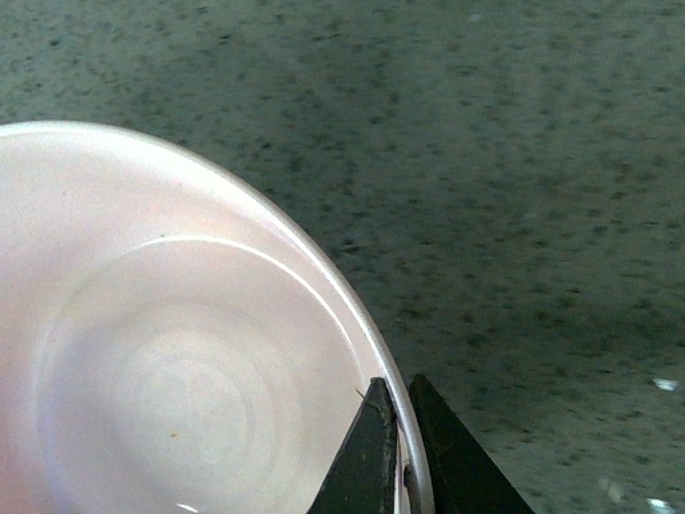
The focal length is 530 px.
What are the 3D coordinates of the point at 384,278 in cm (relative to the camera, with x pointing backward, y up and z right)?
(-14.5, -0.6, 1.2)

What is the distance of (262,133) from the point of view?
16.5 centimetres

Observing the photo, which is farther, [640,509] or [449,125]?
[449,125]

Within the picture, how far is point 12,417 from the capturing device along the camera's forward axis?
0.137 meters

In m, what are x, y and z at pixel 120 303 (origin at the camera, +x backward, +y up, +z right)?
(-0.133, -0.012, -0.056)

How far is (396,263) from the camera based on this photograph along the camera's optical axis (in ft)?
0.475

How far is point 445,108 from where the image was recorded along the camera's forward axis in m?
0.146

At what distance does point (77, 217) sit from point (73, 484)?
0.070 m

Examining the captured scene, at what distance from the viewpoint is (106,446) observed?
0.134 m

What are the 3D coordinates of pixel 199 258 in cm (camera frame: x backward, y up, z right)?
(-12.7, 0.0, -3.4)

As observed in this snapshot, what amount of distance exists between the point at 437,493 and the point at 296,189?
0.105 m

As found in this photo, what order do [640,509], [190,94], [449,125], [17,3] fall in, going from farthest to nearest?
[17,3] > [190,94] > [449,125] > [640,509]

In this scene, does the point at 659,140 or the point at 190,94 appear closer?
the point at 659,140

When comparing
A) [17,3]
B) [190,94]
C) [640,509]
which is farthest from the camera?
[17,3]

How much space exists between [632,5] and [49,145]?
5.44 inches

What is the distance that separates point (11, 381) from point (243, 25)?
0.125m

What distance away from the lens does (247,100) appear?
0.168 m

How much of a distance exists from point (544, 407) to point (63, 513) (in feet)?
0.412

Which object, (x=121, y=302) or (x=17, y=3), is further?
(x=17, y=3)

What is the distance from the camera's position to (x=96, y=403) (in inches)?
5.32

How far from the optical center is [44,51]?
0.662 ft

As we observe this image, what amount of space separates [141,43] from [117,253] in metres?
0.093

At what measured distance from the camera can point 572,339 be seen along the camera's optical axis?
0.128m
